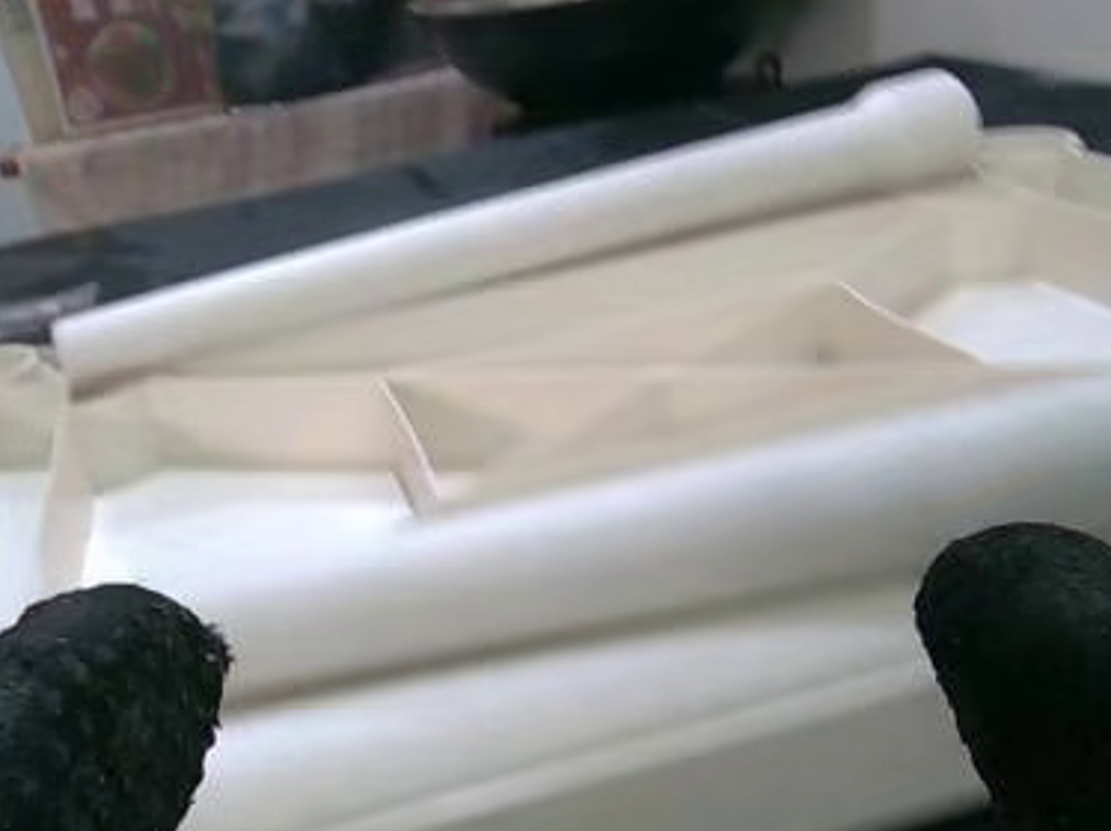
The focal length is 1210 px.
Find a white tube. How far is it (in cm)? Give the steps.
Position in the image: (910, 132)
Endpoints: (55, 344), (974, 114)
Apparent size = √((974 − 55)² + (344 − 114)²) = 947 px
True size ≈ 39.2 cm
Depth = focal length × true size ÷ apparent size = 1210 × 39.2 ÷ 947 = 50.1 cm
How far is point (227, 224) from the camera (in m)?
0.793
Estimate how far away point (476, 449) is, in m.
0.418
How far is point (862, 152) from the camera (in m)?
0.517
